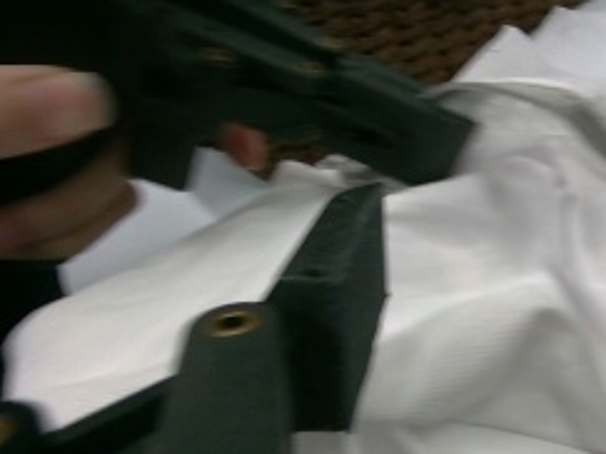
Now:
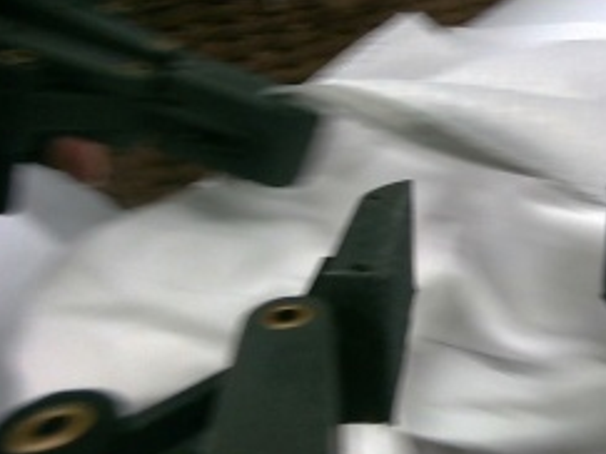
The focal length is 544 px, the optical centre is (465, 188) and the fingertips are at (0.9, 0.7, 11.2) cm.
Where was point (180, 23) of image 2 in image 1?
out of view
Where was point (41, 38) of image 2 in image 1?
[233, 36]
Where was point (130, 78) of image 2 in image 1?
[306, 77]
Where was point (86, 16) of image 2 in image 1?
[266, 13]
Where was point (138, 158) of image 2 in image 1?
[283, 143]
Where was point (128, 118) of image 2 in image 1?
[297, 114]
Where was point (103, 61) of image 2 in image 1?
[284, 60]
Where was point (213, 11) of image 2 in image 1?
out of view
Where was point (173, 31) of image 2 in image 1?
[309, 6]
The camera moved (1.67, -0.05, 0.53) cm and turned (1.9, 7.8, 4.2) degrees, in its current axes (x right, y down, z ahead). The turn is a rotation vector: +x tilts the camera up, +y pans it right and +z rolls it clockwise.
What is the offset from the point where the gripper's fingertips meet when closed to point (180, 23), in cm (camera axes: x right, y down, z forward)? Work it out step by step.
Same point in image 1: out of view, so can't triangulate
Depth by eye ≈ 25.0 cm
Right of the camera ≈ -13.2 cm
Down from the camera ≈ -7.7 cm
From the fingertips = (right, down, depth) - fingertips = (-13.2, -7.7, 25.0) - (0.9, 0.7, 11.2) = (-14.1, -8.4, 13.8) cm
Is that point where the fingertips would close? no
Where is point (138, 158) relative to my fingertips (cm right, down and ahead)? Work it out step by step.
Same point in image 1: (283, 143)
Lens distortion: too large to triangulate
Depth by eye ≈ 25.7 cm
Right of the camera ≈ -15.6 cm
Down from the camera ≈ -1.5 cm
From the fingertips = (right, down, depth) - fingertips = (-15.6, -1.5, 25.7) - (0.9, 0.7, 11.2) = (-16.5, -2.2, 14.5) cm
Is that point where the fingertips would close? no
